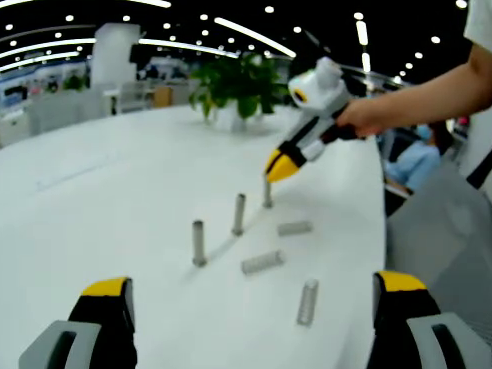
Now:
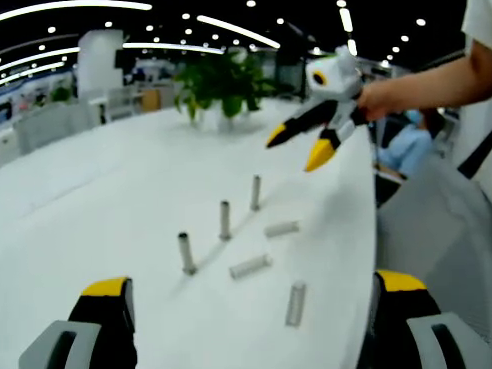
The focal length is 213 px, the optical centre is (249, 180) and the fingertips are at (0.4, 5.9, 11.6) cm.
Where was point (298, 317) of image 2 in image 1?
[309, 316]
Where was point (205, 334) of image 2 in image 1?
[213, 328]
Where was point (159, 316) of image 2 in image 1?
[165, 307]
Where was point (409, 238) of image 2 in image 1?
[418, 245]
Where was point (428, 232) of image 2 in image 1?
[436, 240]
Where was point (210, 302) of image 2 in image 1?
[220, 295]
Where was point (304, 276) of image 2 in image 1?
[317, 275]
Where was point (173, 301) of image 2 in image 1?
[181, 292]
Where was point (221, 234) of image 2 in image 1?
[234, 228]
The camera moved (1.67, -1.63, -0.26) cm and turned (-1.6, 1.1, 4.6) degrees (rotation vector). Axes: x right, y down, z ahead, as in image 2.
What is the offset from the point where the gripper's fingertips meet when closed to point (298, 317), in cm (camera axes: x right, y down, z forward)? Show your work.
Match in image 1: (309, 316)
Lens distortion: too large to triangulate
Estimated depth ≈ 18.2 cm
Right of the camera ≈ 5.0 cm
Down from the camera ≈ 14.1 cm
From the fingertips = (right, down, depth) − fingertips = (5.0, 14.1, 18.2) − (0.4, 5.9, 11.6) = (4.6, 8.2, 6.6) cm
Is that point where the fingertips would close? no
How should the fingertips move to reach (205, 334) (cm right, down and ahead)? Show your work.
Match in image 1: (213, 328)
Lens distortion: too large to triangulate
Estimated depth ≈ 16.0 cm
Right of the camera ≈ -4.2 cm
Down from the camera ≈ 14.6 cm
From the fingertips = (right, down, depth) − fingertips = (-4.2, 14.6, 16.0) − (0.4, 5.9, 11.6) = (-4.6, 8.7, 4.4) cm
Is that point where the fingertips would close? no
